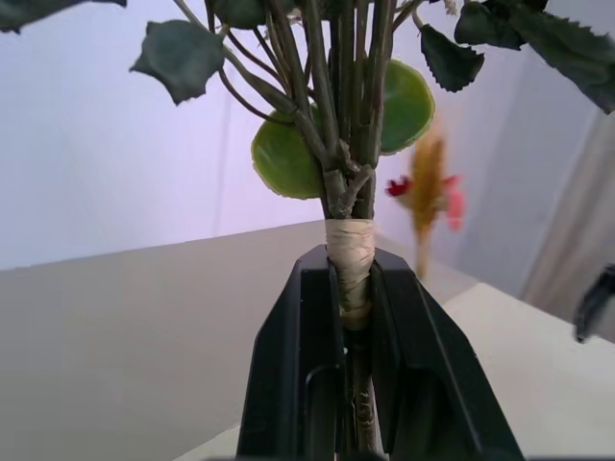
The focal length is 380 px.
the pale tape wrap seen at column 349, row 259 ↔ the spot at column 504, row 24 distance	7.3 cm
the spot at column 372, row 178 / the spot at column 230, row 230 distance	71.8 cm
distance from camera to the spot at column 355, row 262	8.0 cm
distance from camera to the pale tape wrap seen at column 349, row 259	8.0 cm
